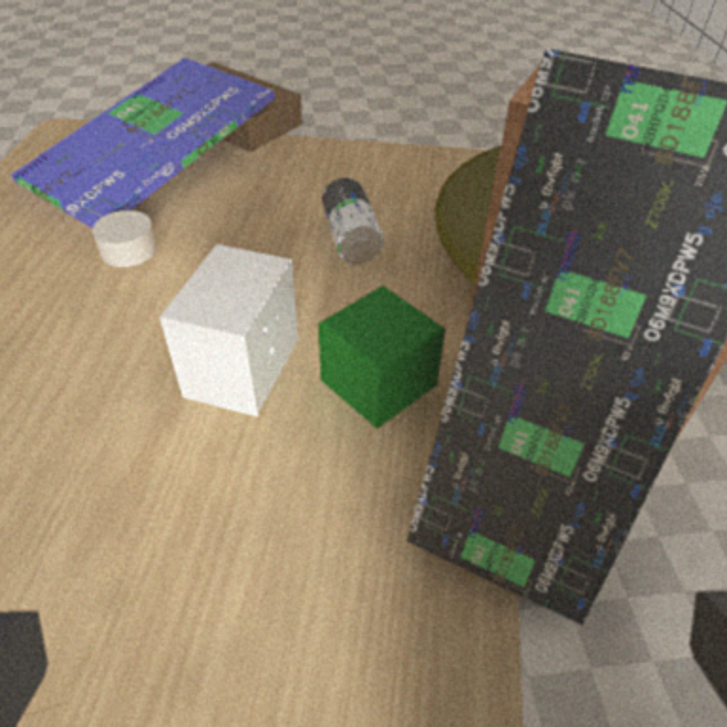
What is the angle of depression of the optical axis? 47°
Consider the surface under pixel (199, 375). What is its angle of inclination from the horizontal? 90°
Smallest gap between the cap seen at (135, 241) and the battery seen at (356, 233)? 123 millimetres
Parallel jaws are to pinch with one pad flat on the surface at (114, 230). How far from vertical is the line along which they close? 0°
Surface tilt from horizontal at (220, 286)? 0°
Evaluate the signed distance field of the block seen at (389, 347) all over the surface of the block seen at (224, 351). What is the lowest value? 25 millimetres
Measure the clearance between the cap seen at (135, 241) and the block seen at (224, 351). 94 millimetres
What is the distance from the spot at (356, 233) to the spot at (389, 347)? 132 millimetres
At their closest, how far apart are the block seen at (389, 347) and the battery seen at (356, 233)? 78 millimetres
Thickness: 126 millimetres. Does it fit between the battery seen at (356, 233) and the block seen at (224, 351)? no
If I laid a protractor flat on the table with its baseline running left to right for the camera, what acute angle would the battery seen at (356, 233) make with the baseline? 77°
